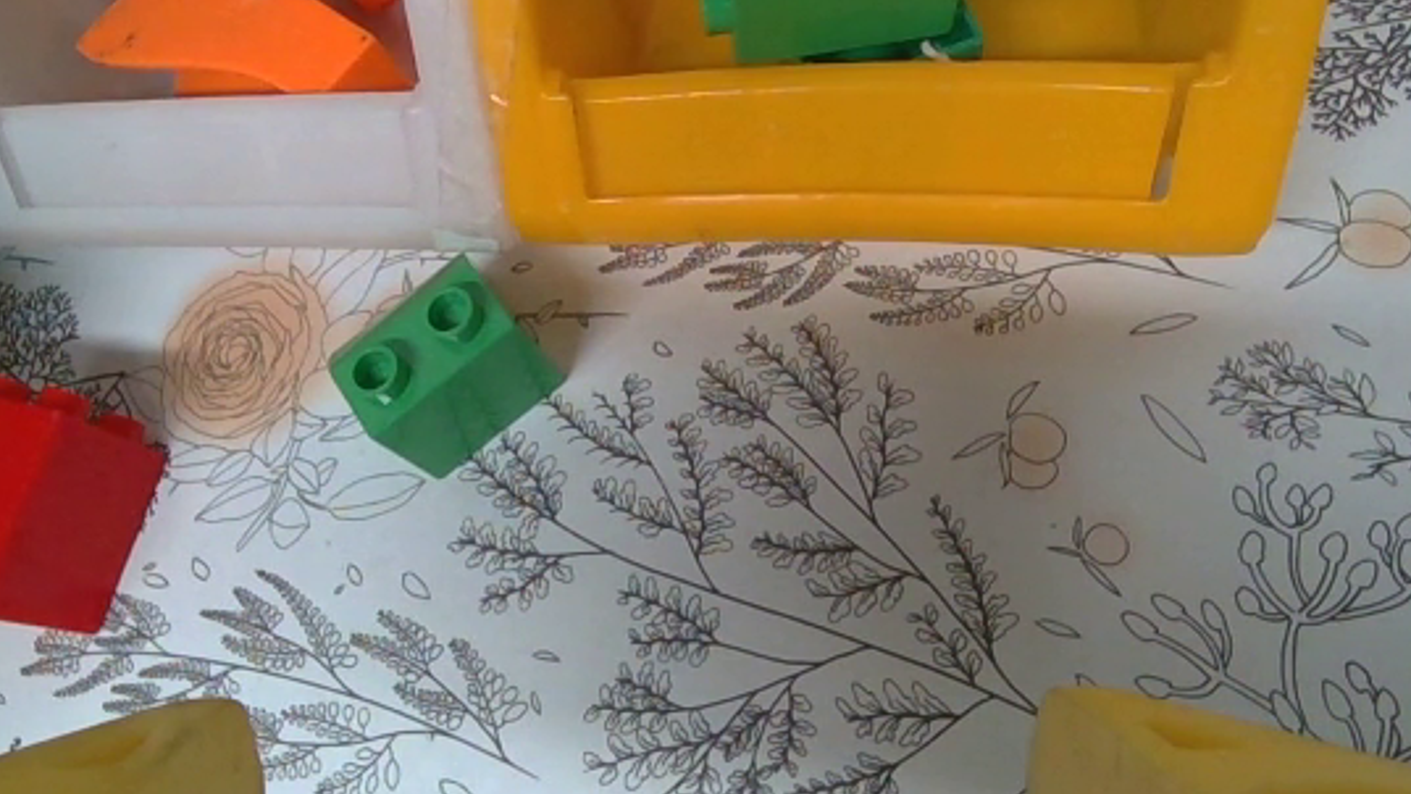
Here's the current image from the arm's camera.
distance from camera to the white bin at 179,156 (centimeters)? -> I'd say 19.3 centimeters.
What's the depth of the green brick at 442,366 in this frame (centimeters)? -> It's about 17.5 centimeters away.
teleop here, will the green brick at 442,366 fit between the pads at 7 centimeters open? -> yes
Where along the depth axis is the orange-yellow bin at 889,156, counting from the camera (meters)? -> About 0.159 meters from the camera.
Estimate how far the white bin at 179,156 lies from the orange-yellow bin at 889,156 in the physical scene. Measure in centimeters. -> Close to 13.0 centimeters.
